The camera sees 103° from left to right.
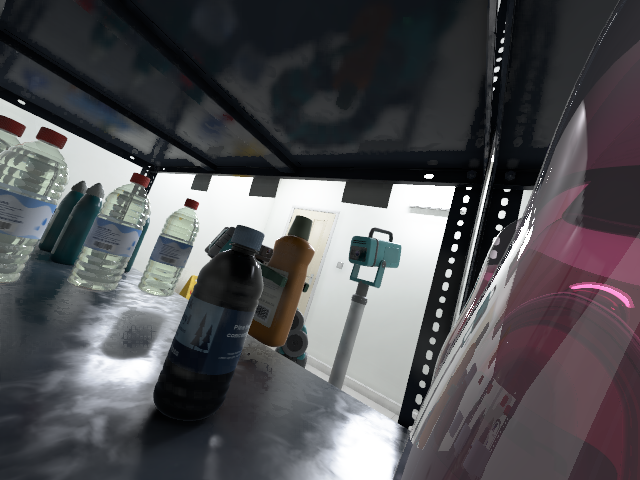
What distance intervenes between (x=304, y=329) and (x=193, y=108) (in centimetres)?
73.4

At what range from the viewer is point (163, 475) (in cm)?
16.8

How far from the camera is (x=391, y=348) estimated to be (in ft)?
8.997

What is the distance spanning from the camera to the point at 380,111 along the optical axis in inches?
13.40

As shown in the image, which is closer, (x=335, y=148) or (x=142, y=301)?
(x=335, y=148)

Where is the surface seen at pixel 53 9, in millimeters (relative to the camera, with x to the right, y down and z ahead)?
(-364, -315, 347)

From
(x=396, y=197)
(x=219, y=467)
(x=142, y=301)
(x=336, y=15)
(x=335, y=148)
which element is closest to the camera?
(x=219, y=467)

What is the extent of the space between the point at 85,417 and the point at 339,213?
3480 mm

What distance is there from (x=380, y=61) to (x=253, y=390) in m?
0.406

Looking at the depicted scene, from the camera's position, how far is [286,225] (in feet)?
13.282

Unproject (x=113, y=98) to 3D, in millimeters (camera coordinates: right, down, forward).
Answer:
(-449, -308, 553)

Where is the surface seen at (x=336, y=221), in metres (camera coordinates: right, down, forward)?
(0.233, -0.261, 3.581)

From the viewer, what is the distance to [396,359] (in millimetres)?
2686

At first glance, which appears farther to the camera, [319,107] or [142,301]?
[142,301]

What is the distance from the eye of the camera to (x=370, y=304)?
3.000 m

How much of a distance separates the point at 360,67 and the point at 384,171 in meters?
0.221

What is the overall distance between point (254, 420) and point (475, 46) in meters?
0.410

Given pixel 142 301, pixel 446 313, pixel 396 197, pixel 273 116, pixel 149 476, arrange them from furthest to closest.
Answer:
1. pixel 396 197
2. pixel 142 301
3. pixel 273 116
4. pixel 446 313
5. pixel 149 476

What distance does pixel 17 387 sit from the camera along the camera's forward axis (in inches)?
7.95

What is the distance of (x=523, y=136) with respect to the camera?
306 millimetres

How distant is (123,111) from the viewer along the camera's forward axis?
0.583 metres

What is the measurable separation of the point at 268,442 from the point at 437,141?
1.348 feet

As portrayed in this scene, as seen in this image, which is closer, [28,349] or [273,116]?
[28,349]
